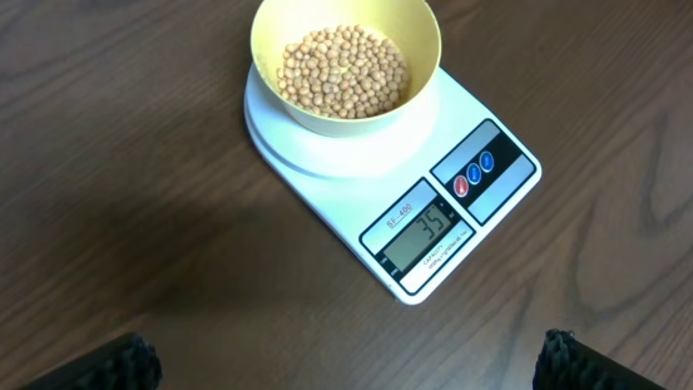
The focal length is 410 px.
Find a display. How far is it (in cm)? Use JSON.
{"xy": [431, 223], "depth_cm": 28.7}
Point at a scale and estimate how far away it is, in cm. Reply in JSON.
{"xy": [412, 187], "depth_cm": 29.1}
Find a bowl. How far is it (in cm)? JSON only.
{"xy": [295, 11], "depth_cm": 27.5}
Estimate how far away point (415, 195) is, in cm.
29.0
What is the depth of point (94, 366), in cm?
7.3
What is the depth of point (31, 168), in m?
0.305
